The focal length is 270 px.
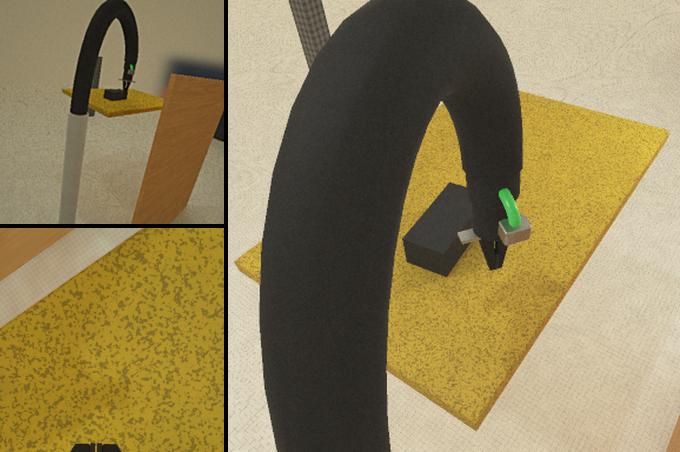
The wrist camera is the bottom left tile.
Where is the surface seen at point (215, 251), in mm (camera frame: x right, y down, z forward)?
(73, -63, 196)

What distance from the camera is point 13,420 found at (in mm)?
196

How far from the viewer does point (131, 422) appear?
0.661 feet

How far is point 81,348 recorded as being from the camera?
196 millimetres

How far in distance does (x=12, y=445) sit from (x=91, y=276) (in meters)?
0.135

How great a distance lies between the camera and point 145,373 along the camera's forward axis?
7.85 inches

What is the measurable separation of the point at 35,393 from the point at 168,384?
0.316 feet

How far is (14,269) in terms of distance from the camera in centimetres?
97.9

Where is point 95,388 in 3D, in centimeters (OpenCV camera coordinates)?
(-1.2, 3.5, 19.8)

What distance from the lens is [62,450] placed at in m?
0.200

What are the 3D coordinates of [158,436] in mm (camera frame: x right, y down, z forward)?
(34, 71, 203)

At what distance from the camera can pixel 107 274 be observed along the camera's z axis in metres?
0.193

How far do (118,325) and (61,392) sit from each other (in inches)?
2.50

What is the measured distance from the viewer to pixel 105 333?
0.196 meters

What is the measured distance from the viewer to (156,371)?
0.200 metres

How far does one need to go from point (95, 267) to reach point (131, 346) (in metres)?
0.061

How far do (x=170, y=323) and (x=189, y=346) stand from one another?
0.022m
